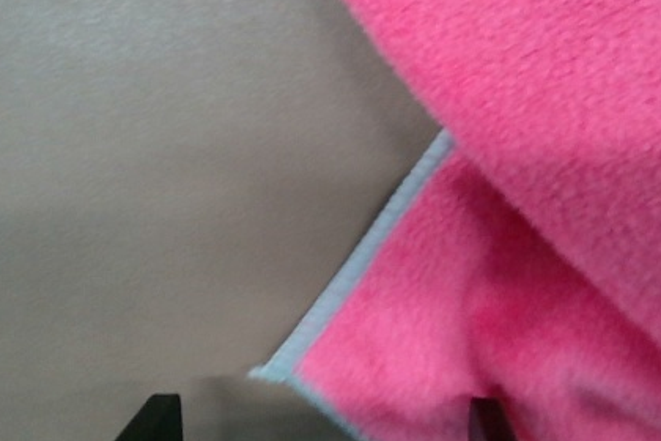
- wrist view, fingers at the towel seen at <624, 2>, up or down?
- Up.
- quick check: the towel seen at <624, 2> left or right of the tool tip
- Right.
